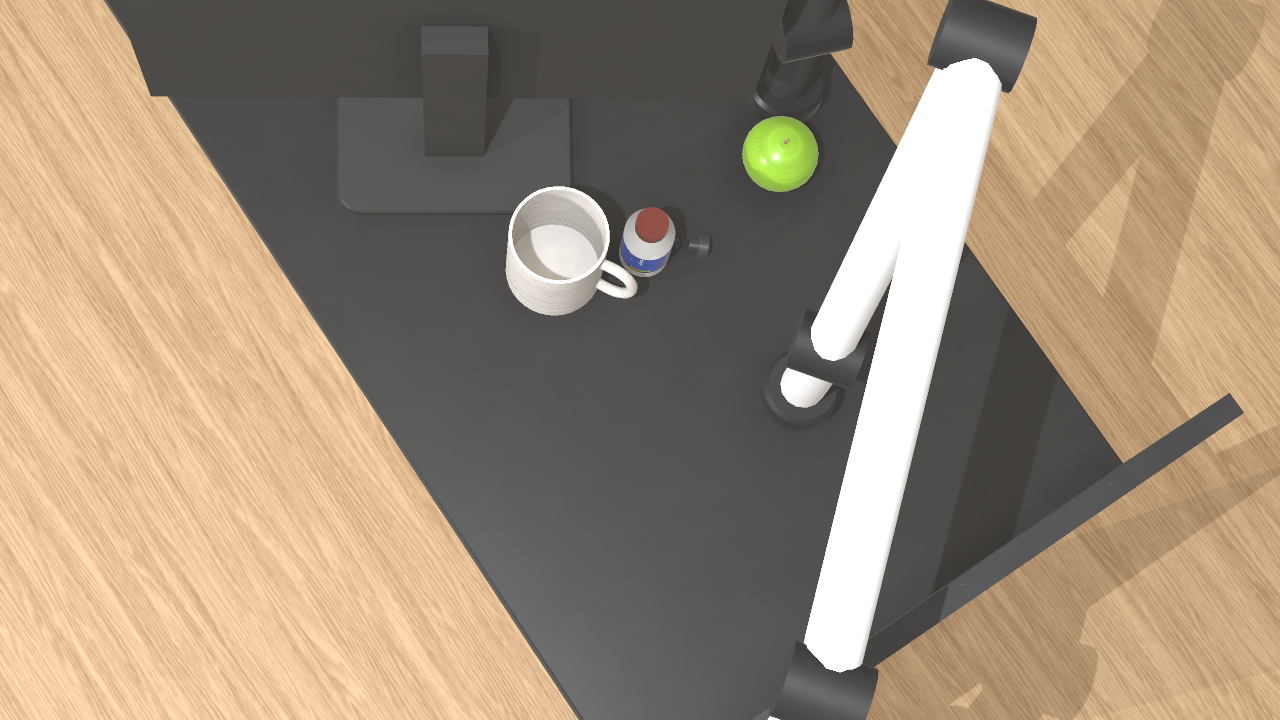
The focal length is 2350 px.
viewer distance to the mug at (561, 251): 7.2 ft
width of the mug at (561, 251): 0.3 ft
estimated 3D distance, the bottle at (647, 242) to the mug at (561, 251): 0.4 ft
